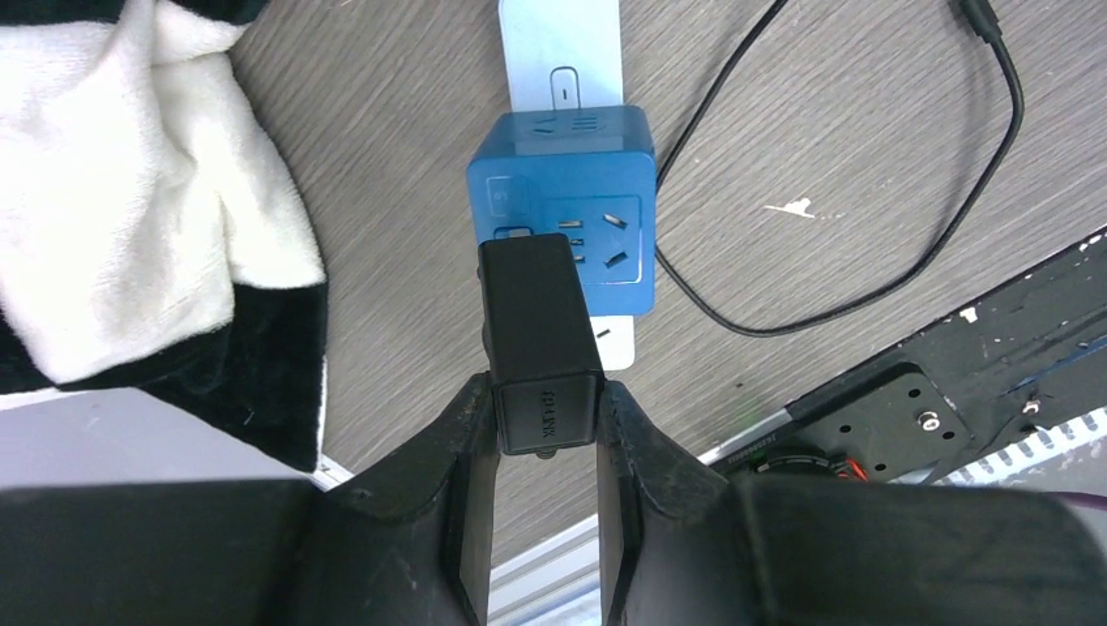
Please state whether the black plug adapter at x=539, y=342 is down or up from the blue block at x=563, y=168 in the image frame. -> down
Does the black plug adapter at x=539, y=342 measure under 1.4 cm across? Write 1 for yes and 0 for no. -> 0
